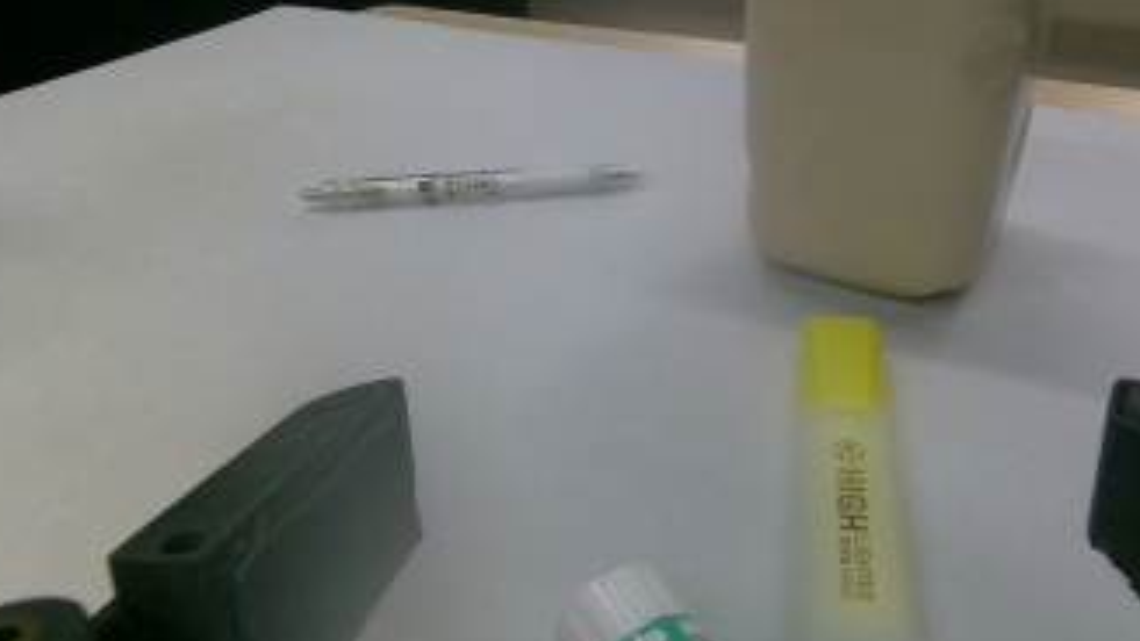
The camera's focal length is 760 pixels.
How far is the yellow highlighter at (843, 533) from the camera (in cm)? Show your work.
True size ≈ 2.4 cm
Opposite edges: (796, 533), (908, 533)
Size in the image = 908 − 796 = 112 px
Depth = focal length × true size / size in the image = 760 × 2.4 / 112 = 16.3 cm
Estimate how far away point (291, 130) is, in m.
0.400
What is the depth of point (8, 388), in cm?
23.9
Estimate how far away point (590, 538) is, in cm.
18.3
